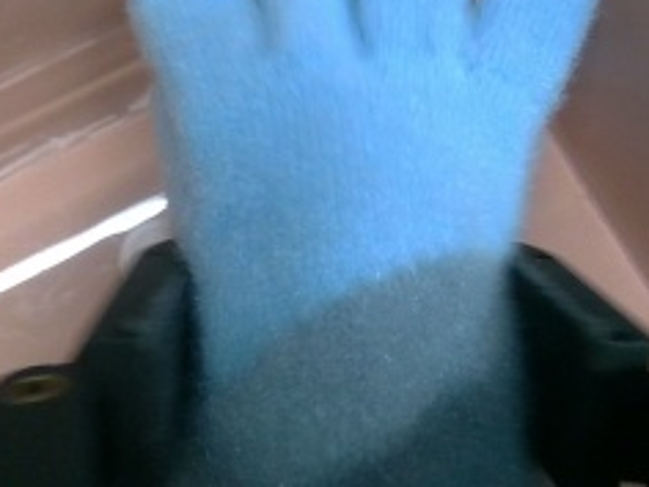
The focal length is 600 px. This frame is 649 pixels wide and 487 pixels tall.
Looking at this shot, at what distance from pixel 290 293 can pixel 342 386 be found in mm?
14

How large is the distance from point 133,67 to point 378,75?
0.07m

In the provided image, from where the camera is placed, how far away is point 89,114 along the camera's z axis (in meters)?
0.13

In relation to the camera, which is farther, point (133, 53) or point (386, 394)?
point (133, 53)

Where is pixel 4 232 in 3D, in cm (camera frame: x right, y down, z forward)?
(-6.8, -0.2, 12.2)

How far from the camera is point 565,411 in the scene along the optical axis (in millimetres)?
74

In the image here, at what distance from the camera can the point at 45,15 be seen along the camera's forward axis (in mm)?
115

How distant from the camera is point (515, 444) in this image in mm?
76

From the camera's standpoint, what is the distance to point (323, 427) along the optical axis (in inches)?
2.87

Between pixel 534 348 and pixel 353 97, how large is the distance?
0.138ft

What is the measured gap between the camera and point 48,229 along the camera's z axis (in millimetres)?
123

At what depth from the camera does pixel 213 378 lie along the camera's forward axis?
78mm

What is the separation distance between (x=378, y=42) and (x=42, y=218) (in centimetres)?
8.1

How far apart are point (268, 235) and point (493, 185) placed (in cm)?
3.3

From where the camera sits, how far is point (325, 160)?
83 mm

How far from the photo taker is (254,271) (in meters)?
0.08

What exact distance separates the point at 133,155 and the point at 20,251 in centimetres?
3.1

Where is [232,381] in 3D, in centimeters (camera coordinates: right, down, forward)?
(-1.2, 1.8, 7.7)

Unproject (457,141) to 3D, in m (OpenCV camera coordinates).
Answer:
(0.019, -0.015, 0.086)

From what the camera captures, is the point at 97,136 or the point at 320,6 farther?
the point at 97,136
